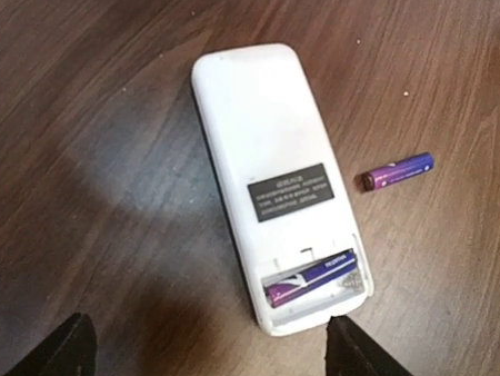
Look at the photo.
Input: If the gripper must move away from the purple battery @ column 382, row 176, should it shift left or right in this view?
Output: Left.
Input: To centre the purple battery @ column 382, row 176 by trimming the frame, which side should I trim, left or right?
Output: Left.
